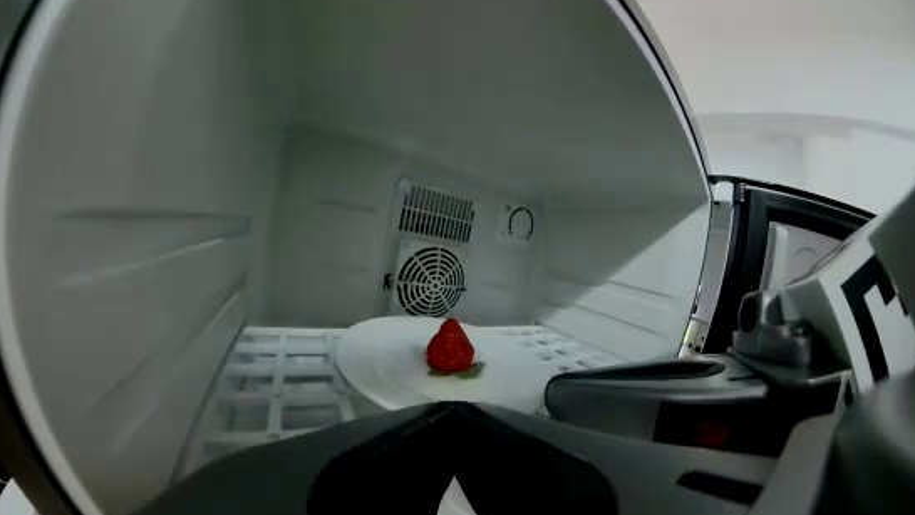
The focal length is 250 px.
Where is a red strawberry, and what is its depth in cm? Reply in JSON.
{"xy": [451, 353], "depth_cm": 16.5}
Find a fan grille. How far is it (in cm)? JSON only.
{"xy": [429, 286], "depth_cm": 26.1}
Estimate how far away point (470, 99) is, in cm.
13.8
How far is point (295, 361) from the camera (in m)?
0.148
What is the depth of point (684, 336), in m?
0.198
